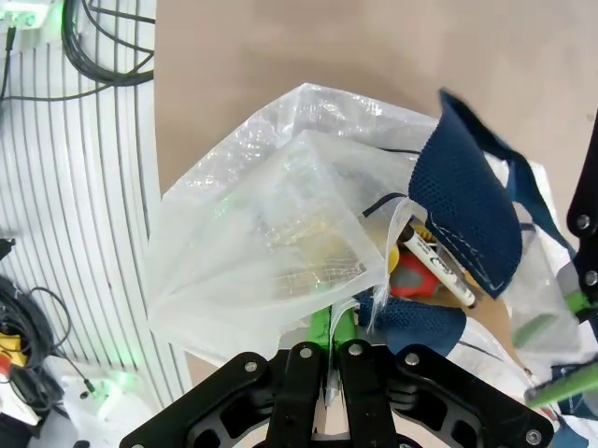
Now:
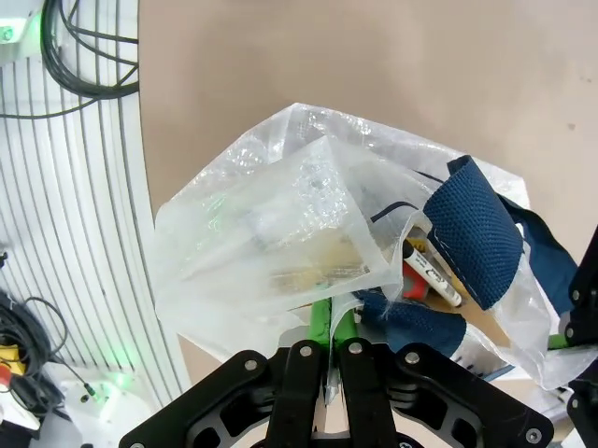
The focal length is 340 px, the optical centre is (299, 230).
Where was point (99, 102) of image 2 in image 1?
[115, 88]
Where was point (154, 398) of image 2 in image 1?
[155, 398]
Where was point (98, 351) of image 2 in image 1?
[101, 347]
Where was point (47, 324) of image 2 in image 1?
[51, 316]
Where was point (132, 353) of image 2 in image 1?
[135, 351]
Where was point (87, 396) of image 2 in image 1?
[87, 392]
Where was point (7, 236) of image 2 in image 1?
[16, 224]
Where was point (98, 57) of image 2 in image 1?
[117, 45]
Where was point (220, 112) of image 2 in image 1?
[232, 91]
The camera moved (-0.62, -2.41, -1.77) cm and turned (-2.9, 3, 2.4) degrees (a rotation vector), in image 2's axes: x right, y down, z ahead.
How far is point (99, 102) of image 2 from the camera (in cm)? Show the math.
Same point in image 1: (115, 88)
Lens distortion: too large to triangulate
Estimated depth ≈ 37.1 cm
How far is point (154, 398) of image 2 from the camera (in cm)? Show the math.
Same point in image 1: (155, 398)
Lens distortion: too large to triangulate
Estimated depth ≈ 68.7 cm
